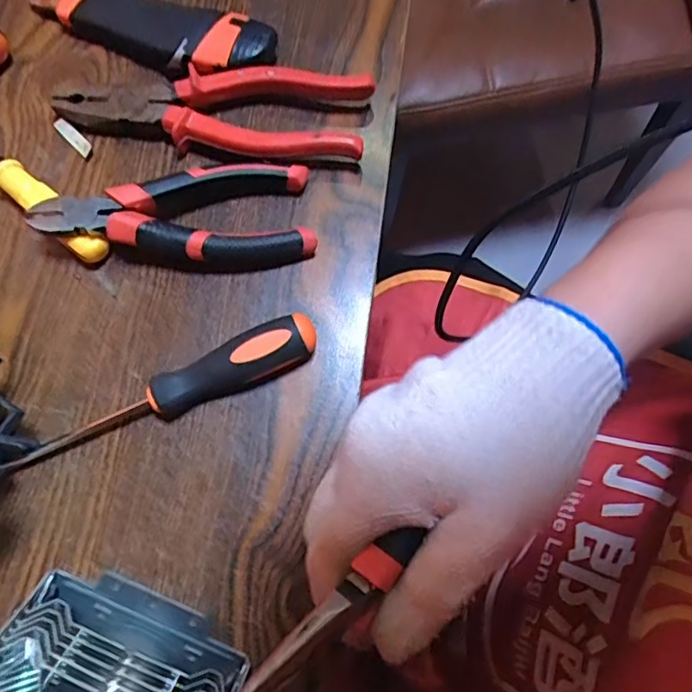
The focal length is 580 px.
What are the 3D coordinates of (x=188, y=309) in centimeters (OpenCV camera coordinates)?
(-9.3, -2.2, 34.3)

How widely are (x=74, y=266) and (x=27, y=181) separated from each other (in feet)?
0.180

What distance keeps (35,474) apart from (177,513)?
0.268 ft

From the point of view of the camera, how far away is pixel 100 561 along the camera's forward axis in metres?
0.309

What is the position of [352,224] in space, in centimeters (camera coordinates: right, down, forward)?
(0.4, -7.4, 35.3)

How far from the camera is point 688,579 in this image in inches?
10.13

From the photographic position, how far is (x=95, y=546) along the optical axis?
31.1cm

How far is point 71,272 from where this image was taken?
34.6cm

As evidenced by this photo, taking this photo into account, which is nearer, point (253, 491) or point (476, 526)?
point (476, 526)

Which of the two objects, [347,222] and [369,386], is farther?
[369,386]

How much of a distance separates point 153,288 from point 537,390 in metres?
0.231

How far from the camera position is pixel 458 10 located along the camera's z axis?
91.3 centimetres

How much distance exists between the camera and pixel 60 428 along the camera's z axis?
1.067 ft

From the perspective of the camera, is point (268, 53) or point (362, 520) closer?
point (362, 520)

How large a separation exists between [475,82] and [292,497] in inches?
26.89

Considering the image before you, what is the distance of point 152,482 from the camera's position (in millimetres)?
320

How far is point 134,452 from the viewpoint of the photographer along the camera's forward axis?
1.062 feet

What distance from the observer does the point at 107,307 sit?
342 mm

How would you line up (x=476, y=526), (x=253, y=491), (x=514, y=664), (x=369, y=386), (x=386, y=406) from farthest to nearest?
(x=369, y=386)
(x=514, y=664)
(x=253, y=491)
(x=386, y=406)
(x=476, y=526)

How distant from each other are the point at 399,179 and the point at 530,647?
848 mm

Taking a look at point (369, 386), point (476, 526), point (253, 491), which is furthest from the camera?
point (369, 386)

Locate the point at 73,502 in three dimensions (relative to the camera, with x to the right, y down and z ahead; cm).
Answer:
(-14.9, 8.5, 31.7)

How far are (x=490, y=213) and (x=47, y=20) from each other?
84.8 centimetres
